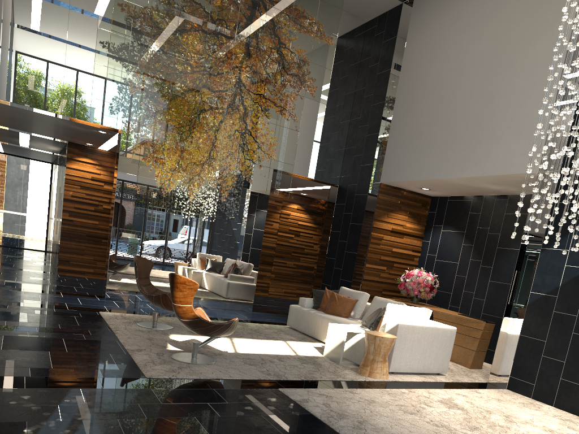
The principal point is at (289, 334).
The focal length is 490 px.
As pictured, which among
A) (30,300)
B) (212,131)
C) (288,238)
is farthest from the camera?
(288,238)

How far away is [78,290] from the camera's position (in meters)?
8.93

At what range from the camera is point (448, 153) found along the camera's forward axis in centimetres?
755

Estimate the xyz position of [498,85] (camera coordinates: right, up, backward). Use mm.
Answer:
(2916, 3478, -6805)

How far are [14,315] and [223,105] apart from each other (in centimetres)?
448

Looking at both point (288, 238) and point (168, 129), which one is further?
point (288, 238)

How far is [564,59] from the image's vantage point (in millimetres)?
5986

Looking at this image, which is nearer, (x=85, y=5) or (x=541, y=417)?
(x=541, y=417)

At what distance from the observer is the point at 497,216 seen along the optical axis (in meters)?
8.22

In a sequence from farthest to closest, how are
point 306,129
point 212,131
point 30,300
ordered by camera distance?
point 306,129 > point 212,131 > point 30,300

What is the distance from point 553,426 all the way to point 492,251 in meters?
4.11

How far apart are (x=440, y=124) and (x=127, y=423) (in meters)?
6.84

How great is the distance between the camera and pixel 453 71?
7.54 meters

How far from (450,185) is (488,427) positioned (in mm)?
4915

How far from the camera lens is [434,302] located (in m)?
9.34

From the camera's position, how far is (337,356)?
6.32m

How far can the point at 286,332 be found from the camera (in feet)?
26.2

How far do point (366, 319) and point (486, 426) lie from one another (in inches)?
105

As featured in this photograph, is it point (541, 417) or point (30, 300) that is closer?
point (541, 417)

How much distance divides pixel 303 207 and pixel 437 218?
4619 millimetres

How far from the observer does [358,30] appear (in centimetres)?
954

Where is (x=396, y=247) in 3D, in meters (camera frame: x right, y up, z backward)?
(2.06, 1.68, -9.44)

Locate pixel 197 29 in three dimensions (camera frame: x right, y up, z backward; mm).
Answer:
(-1387, 4579, -7316)
